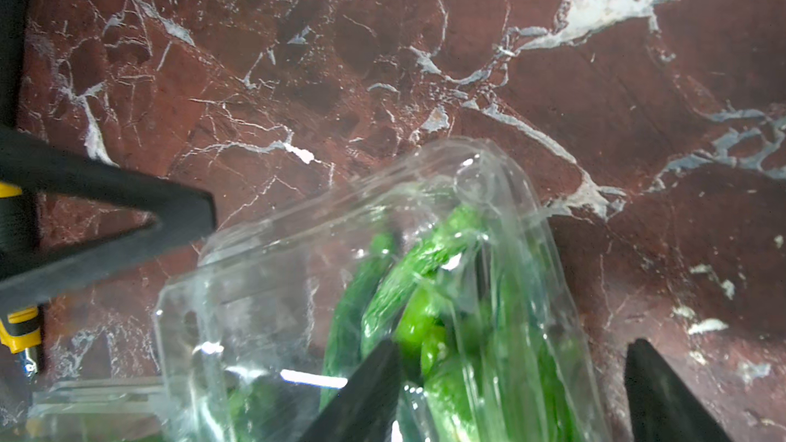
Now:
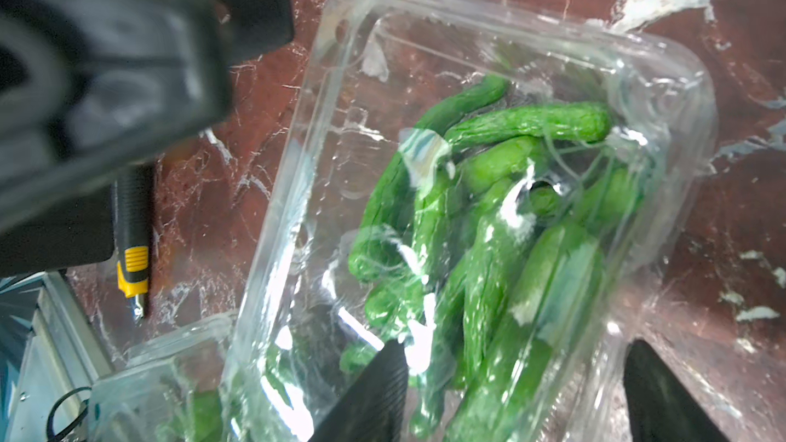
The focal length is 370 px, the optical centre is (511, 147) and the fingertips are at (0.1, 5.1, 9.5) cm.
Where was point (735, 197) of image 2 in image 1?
[684, 212]
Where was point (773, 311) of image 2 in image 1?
[722, 323]
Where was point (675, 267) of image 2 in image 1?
[628, 284]
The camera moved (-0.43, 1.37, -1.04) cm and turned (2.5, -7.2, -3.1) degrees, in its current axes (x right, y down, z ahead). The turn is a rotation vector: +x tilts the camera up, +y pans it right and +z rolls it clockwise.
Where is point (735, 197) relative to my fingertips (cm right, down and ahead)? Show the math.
Same point in image 1: (684, 212)
Lens distortion: small
Without the rotation = (684, 212) rotated by (-2.5, 7.2, 3.1) degrees = (742, 245)
Parallax in y = 245 − 197 = 48 px
Pixels from centre = 245 − 147 = 98 px
Depth = (focal length × move down − pixels from centre × move ahead) ÷ parallax = (370 × 1.37 − 98 × (-1.04)) ÷ 48 = (506.9 − (-101.92)) ÷ 48 = 608.82 ÷ 48 = 12.7 cm
Right of the camera = (x − centre x) × depth ÷ focal length = (735 − 511) × 12.7 ÷ 370 = 7.7 cm
Down from the camera = (y − centre y) × depth ÷ focal length = (197 − 147) × 12.7 ÷ 370 = 1.7 cm
Offset = (right, down, depth) − fingertips = (7.7, 1.7, 12.7) − (0.1, 5.1, 9.5) = (7.6, -3.4, 3.2) cm
If I closed now, would that point be between the fingertips? no
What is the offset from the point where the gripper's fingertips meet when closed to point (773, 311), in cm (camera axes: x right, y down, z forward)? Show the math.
Same point in image 1: (722, 323)
Lens distortion: small
Without the rotation = (722, 323) rotated by (-2.5, 7.2, 3.1) degrees = (783, 373)
Parallax in y = 373 − 311 = 62 px
Pixels from centre = 373 − 147 = 226 px
Depth = (focal length × move down − pixels from centre × move ahead) ÷ parallax = (370 × 1.37 − 226 × (-1.04)) ÷ 62 = (506.9 − (-235.04)) ÷ 62 = 741.94 ÷ 62 = 12.0 cm
Right of the camera ≈ 8.5 cm
Down from the camera ≈ 5.0 cm
Offset = (right, down, depth) − fingertips = (8.5, 5.0, 12.0) − (0.1, 5.1, 9.5) = (8.4, -0.1, 2.5) cm
If I closed now, would that point be between the fingertips? no
